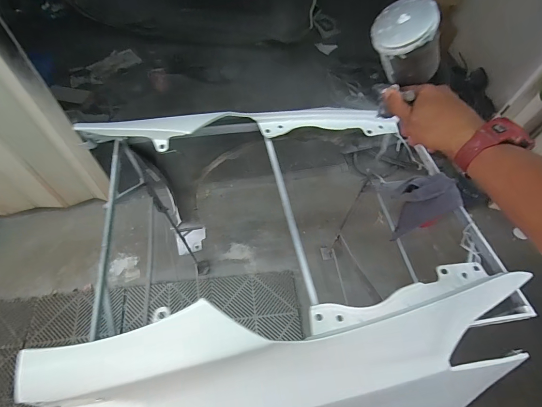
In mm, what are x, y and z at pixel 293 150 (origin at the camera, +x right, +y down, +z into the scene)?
(132, -320, 1862)

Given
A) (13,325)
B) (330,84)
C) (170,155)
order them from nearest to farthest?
1. (170,155)
2. (13,325)
3. (330,84)

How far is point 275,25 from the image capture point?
228.7 cm

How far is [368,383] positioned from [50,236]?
1615mm

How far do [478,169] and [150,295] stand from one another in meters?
1.406

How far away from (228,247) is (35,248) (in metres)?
0.952

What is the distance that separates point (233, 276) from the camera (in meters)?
1.525

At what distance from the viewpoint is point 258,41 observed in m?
2.359

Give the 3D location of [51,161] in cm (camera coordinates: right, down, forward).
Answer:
(-98.5, -19.1, 134.8)

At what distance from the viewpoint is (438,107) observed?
16.07 inches

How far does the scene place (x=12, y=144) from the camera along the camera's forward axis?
1230 mm

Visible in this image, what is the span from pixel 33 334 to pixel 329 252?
1.420 meters

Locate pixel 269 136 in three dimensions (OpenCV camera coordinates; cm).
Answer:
(-0.4, -15.2, 69.6)

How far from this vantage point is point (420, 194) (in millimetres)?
687

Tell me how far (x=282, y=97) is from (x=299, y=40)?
52.6 cm

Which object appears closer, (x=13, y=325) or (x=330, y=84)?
(x=13, y=325)

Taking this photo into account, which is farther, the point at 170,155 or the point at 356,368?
the point at 170,155

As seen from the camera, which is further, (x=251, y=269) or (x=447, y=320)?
(x=251, y=269)

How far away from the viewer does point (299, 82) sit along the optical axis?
2.049m

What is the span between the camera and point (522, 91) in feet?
4.788

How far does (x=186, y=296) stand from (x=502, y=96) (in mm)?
2377

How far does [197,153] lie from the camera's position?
1.043 metres

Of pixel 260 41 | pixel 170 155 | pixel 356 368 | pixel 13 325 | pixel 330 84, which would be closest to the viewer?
pixel 356 368
